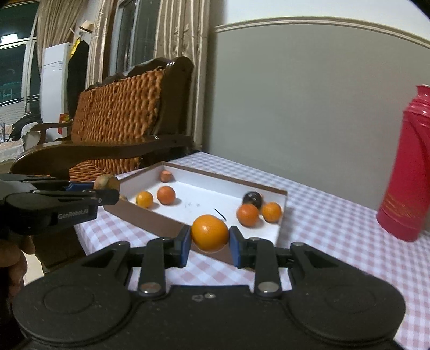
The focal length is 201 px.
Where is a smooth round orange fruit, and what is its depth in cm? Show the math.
Pixel: (209, 232)
Endpoints: (210, 214), (210, 252)
Span in pixels = 252 − 214 = 38 px
Actual span ≈ 2.7 cm
Distance from the camera = focal length × actual span / span in pixels = 201 × 2.7 / 38 = 14.3 cm
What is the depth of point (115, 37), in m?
1.524
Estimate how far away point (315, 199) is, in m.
0.486
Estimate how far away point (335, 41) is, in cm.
40.8
